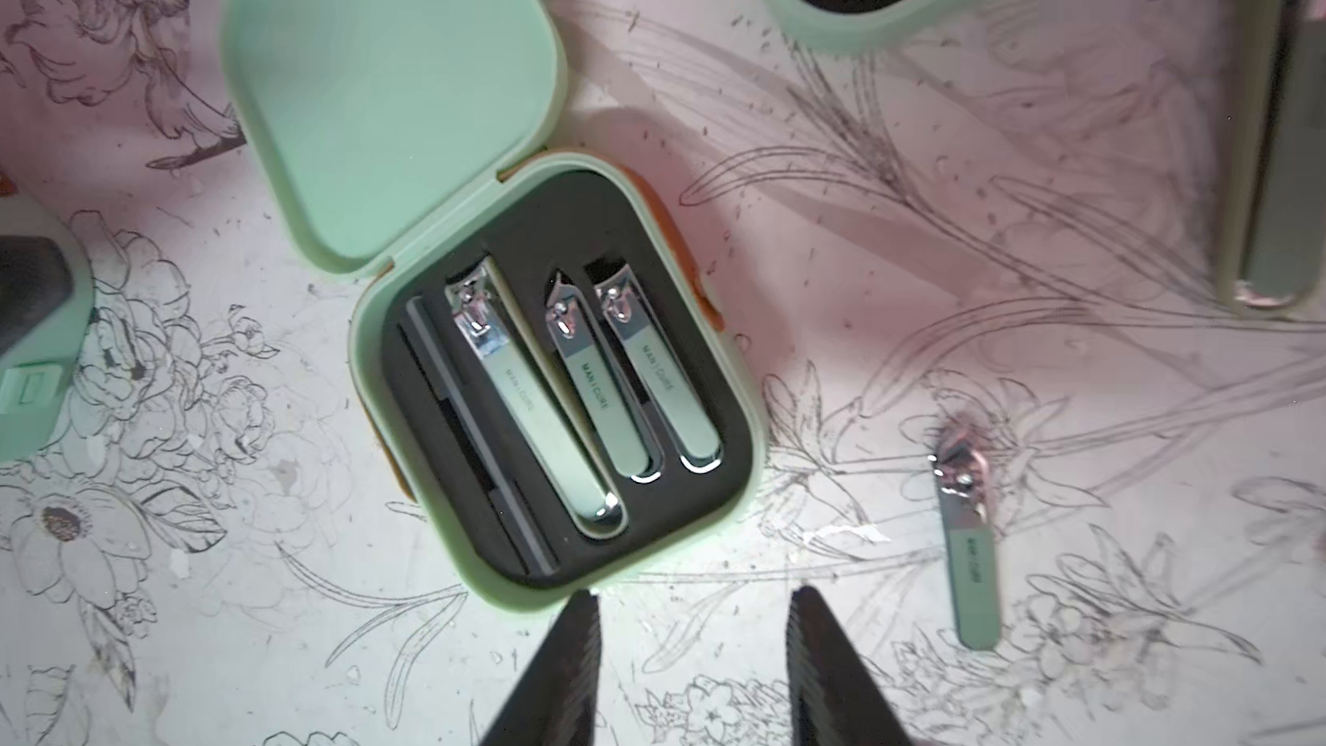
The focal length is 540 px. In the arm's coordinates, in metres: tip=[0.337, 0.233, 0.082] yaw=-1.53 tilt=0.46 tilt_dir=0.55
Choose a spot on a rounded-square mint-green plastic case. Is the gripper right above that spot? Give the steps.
Rounded-square mint-green plastic case: at (392, 54)
Going straight down, the gripper lands at: (746, 493)
Gap right in the picture ≈ -0.117 m
Gap up in the picture ≈ 0.124 m
Picture right, in the arm's axes = (cos(yaw), sin(yaw)) = (cos(-1.53), sin(-1.53)) = (0.041, -0.999)
Picture up, in the arm's axes = (-sin(yaw), cos(yaw)) = (0.999, 0.041)
Move = gap right · picture right + gap up · picture up = -0.117 · (0.041, -0.999) + 0.124 · (0.999, 0.041) = (0.119, 0.122) m
Target = tip + move = (0.337, 0.233) + (0.119, 0.122) = (0.456, 0.355) m
Length of the move = √(0.119² + 0.122²) = 0.170 m
Lined up (within 0.02 m)? 0.170 ≥ 0.02, so no
